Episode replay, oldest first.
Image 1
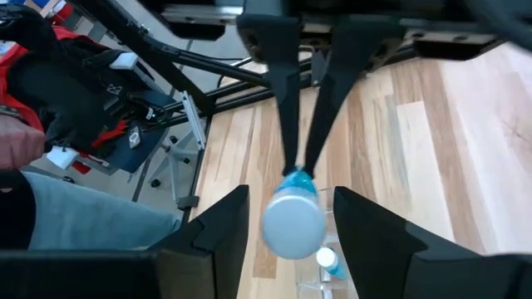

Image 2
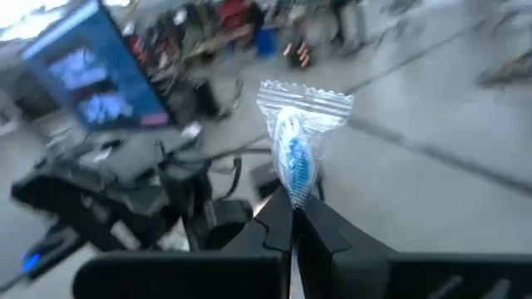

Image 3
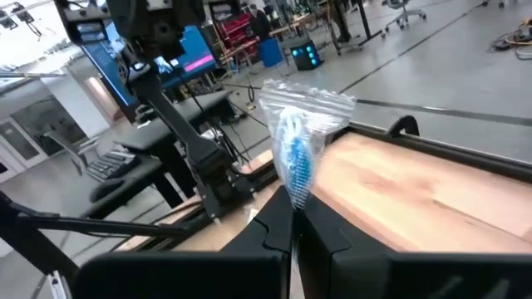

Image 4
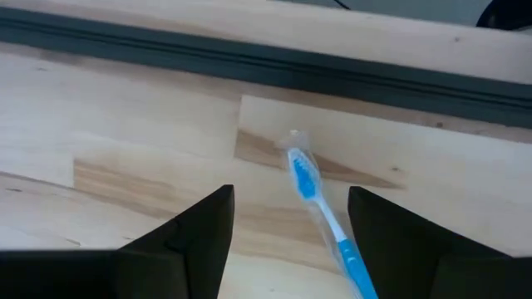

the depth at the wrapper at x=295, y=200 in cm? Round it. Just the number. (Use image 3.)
9
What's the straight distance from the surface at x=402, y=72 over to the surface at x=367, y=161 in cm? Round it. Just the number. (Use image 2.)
194
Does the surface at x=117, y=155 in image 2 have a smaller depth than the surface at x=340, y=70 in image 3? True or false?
True.
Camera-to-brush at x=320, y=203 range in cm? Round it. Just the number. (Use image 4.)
17
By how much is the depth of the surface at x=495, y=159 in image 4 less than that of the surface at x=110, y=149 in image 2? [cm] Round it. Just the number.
115
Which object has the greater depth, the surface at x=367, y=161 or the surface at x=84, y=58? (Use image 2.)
surface at x=367, y=161
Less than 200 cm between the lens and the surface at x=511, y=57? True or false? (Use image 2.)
False.
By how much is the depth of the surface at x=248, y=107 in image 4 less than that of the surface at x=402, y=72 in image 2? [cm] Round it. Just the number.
331
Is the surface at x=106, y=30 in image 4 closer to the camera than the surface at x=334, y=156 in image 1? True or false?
True.
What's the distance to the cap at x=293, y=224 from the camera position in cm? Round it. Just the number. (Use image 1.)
9
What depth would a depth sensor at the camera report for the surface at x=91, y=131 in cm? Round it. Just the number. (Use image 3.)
498
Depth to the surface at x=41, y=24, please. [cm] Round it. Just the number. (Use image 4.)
16
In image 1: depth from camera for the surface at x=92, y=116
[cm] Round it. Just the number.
153
